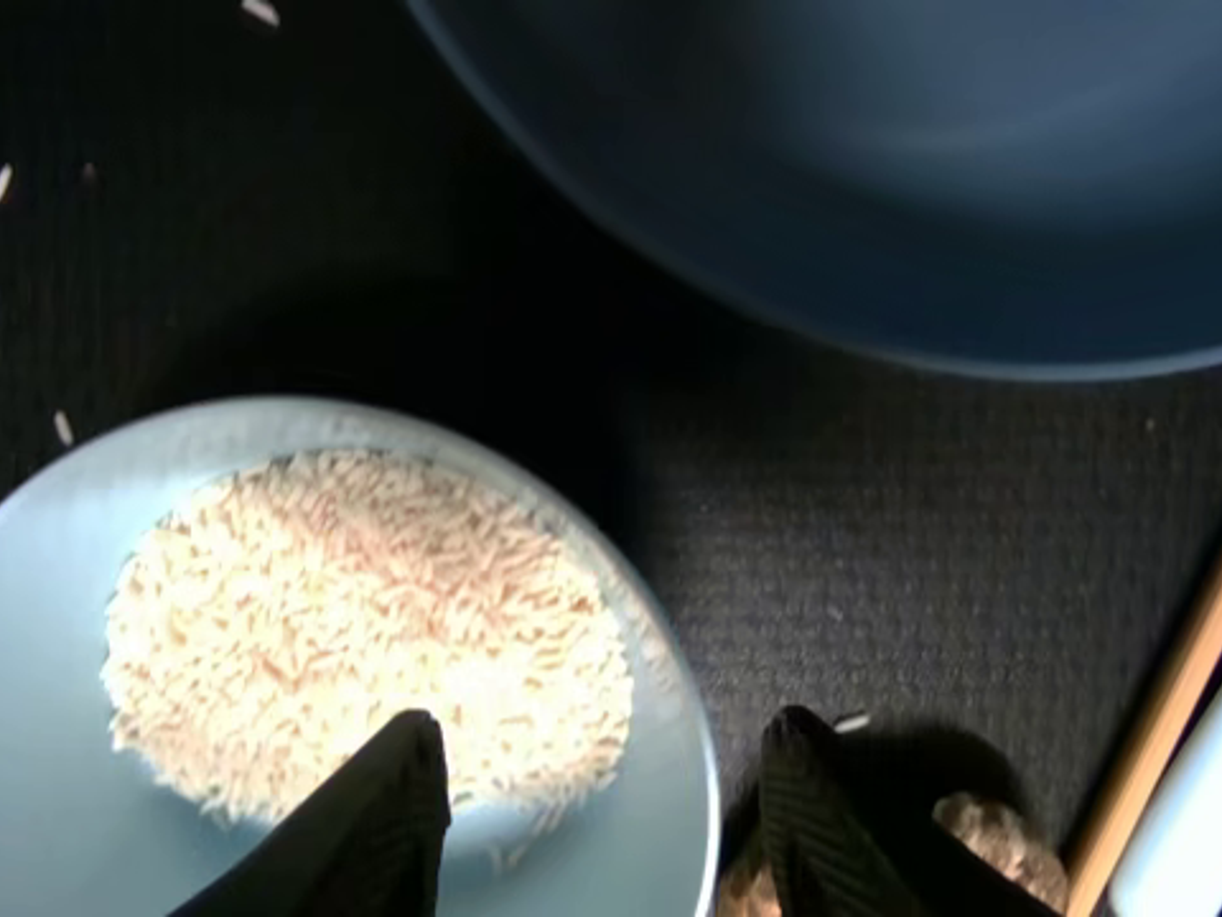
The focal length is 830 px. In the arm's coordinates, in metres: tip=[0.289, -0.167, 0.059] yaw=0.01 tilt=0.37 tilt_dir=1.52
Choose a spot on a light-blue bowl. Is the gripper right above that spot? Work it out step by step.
Light-blue bowl: at (29, 824)
Spot straight below the gripper: (590, 624)
Error right in the picture ~ -0.091 m
Error up in the picture ~ -0.030 m
Picture right, in the arm's axes = (cos(yaw), sin(yaw)) = (cos(0.01), sin(0.01)) = (1.000, 0.010)
Picture up, in the arm's axes = (-sin(yaw), cos(yaw)) = (-0.010, 1.000)
Move = error right * picture right + error up * picture up = -0.091 * (1.000, 0.010) + (-0.030) * (-0.010, 1.000) = (-0.091, -0.031) m
New position = tip + move = (0.289, -0.167) + (-0.091, -0.031) = (0.198, -0.198) m
Distance to move = sqrt((-0.091)**2 + (-0.031)**2) = 0.096 m
Lined up (within 0.02 m)? 0.096 >= 0.02, so no
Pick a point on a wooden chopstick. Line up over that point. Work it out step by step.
Wooden chopstick: at (1200, 645)
Spot straight below the gripper: (590, 624)
Error right in the picture ~ 0.117 m
Error up in the picture ~ -0.005 m
Picture right, in the arm's axes = (cos(yaw), sin(yaw)) = (cos(0.01), sin(0.01)) = (1.000, 0.010)
Picture up, in the arm's axes = (-sin(yaw), cos(yaw)) = (-0.010, 1.000)
Move = error right * picture right + error up * picture up = 0.117 * (1.000, 0.010) + (-0.005) * (-0.010, 1.000) = (0.117, -0.004) m
New position = tip + move = (0.289, -0.167) + (0.117, -0.004) = (0.406, -0.171) m
Distance to move = sqrt(0.117**2 + (-0.004)**2) = 0.117 m
Lined up before moving (within 0.02 m)? 0.117 >= 0.02, so no
